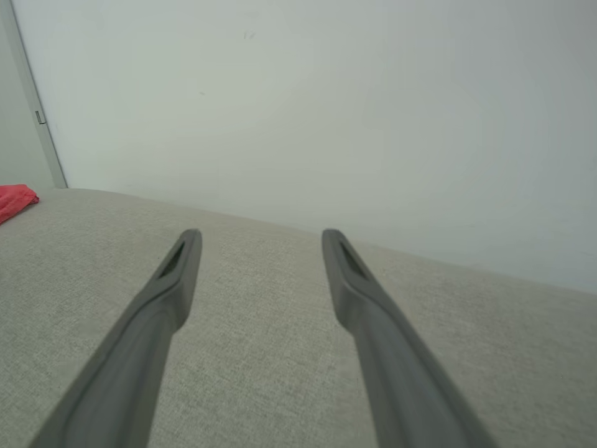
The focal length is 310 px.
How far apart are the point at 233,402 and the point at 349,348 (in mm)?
89

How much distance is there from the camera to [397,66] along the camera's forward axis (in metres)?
0.449

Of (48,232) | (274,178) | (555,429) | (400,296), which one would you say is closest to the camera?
(555,429)

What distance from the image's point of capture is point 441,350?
0.752 ft

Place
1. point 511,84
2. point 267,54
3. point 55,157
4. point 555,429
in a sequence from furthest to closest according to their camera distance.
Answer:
1. point 55,157
2. point 267,54
3. point 511,84
4. point 555,429

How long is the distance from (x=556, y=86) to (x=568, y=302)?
0.887 ft

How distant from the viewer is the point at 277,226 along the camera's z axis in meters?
0.435

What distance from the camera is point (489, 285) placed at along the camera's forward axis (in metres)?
0.322

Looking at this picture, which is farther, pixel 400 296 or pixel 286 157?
pixel 286 157

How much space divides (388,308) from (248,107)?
1.758 ft

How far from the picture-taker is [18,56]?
0.670 m

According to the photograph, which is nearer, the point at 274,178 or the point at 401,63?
the point at 401,63

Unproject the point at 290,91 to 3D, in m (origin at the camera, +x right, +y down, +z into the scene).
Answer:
(-0.014, -0.224, 0.510)

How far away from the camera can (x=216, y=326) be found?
0.231 m

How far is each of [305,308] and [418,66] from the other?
1.245 feet

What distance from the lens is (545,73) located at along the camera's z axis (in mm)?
401

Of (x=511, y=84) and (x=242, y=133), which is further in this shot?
(x=242, y=133)

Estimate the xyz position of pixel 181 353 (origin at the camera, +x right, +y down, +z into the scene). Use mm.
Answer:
(-83, 92, 206)

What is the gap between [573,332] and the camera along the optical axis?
0.862ft

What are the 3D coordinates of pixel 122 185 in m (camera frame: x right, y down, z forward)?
(-0.466, -0.104, 0.749)

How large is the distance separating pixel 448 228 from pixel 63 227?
0.571 metres

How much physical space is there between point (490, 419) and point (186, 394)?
180mm

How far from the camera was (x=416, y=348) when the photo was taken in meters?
0.069
